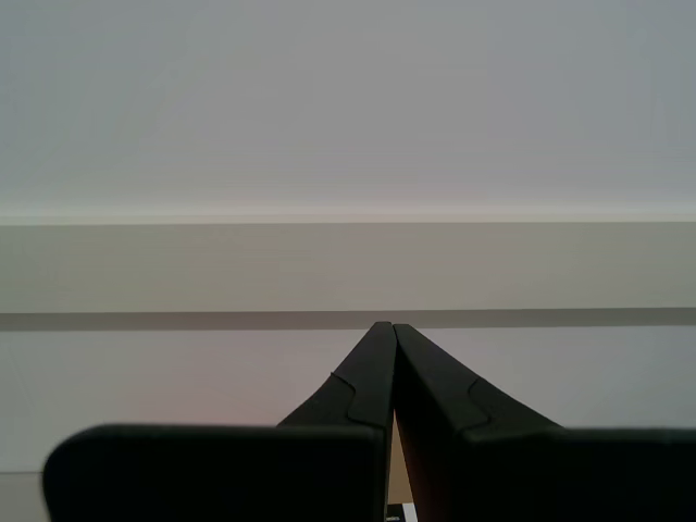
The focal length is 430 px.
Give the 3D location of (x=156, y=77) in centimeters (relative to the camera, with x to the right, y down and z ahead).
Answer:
(-7.4, -7.1, 16.6)

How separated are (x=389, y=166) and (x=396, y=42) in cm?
4.5

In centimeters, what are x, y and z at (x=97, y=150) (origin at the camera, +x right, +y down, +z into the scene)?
(-10.4, -4.6, 17.7)

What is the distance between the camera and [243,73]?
0.163m

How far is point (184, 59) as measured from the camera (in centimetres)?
16.3

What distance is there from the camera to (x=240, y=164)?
0.175 meters

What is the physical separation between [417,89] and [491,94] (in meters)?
0.028

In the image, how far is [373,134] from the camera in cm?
16.8

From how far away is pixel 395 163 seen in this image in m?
0.172

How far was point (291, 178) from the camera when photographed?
0.577 ft

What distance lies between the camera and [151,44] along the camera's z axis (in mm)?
162

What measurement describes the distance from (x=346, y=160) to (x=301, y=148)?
18mm

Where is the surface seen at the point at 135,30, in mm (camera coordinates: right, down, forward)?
(-80, -87, 161)

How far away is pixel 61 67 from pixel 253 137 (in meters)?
0.080

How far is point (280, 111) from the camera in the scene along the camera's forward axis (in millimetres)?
167

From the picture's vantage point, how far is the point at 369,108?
165 mm

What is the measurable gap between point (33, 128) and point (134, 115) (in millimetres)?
45

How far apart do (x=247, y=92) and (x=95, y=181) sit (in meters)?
0.077
